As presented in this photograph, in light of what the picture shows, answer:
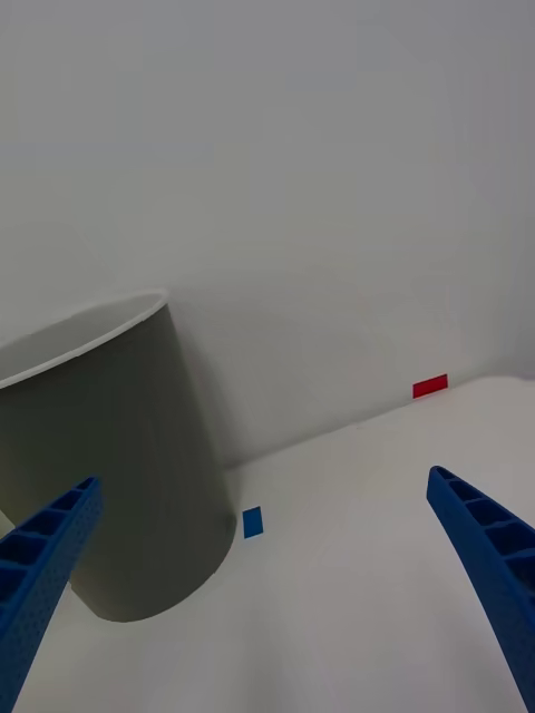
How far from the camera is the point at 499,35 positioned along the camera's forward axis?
1.348ft

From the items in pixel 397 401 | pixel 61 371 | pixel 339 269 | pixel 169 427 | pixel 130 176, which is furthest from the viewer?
pixel 397 401

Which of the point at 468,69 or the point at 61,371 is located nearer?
the point at 61,371

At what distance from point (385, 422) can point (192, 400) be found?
24.6cm

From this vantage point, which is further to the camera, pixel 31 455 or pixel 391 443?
pixel 391 443

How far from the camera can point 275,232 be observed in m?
0.439

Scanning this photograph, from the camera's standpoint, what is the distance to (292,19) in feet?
1.245

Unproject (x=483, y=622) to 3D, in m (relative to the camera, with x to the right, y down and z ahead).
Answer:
(0.136, 0.166, 0.271)

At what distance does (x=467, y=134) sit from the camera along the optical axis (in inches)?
17.08

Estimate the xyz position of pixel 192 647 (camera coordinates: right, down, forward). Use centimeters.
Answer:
(-5.4, 21.4, 31.8)

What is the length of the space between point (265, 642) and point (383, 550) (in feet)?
0.366

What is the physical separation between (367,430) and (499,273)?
0.762 ft

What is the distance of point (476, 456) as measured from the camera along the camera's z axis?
406mm

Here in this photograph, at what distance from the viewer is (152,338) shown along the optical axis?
12.41 inches

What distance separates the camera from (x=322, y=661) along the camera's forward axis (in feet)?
0.917

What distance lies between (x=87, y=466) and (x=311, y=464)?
25.3 centimetres

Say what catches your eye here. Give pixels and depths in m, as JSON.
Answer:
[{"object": "gray bin", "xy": [105, 469], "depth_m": 0.303}]

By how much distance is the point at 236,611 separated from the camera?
33.5 centimetres
